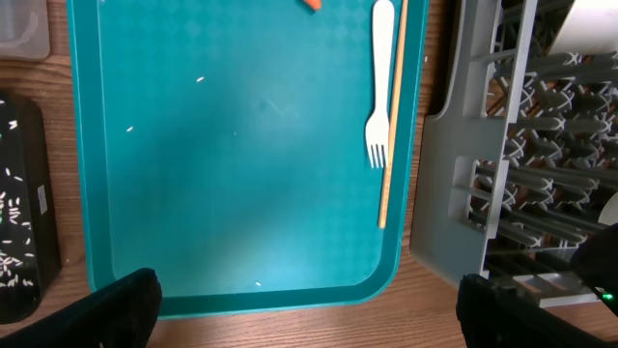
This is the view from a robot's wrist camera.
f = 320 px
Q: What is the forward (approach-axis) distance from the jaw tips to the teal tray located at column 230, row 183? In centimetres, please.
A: about 19.6 centimetres
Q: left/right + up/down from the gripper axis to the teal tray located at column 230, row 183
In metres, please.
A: 0.076 metres to the left and 0.067 metres down
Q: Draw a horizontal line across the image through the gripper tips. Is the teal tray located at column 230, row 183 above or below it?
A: above
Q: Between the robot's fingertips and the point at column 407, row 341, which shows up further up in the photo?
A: the robot's fingertips
